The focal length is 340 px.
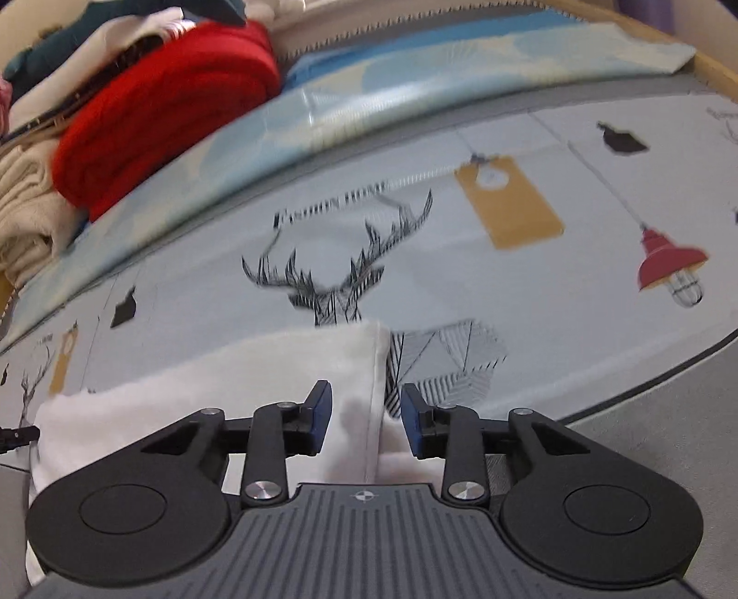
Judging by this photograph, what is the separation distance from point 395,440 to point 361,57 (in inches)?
28.58

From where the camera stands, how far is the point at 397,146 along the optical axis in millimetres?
346

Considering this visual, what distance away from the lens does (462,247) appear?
0.793ft

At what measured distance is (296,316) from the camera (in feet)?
0.843

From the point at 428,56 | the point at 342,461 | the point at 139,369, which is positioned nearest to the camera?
the point at 342,461

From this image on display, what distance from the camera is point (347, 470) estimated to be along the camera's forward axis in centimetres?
14.6

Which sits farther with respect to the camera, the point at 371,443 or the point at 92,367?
the point at 92,367

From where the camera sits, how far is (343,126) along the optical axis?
0.381 meters

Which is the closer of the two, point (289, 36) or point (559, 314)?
point (559, 314)

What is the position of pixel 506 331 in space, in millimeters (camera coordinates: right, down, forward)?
(84, 14, 196)

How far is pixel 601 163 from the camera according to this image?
0.244 m

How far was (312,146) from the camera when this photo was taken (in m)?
0.387

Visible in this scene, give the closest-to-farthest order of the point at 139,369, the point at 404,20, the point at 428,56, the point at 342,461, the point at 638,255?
the point at 342,461, the point at 638,255, the point at 139,369, the point at 428,56, the point at 404,20

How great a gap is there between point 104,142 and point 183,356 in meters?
0.577

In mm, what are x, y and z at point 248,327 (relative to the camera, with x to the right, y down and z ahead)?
(-96, 15, 268)

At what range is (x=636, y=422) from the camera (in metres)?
0.138

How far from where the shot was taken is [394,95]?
1.341 feet

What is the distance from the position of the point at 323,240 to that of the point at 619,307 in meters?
0.238

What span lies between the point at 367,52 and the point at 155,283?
63.3 centimetres

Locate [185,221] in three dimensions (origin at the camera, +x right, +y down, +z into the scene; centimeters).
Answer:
(-25.4, -12.3, 42.4)

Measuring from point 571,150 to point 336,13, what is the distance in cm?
90.3

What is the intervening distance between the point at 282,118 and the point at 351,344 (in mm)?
465

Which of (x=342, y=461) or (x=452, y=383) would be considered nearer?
(x=342, y=461)
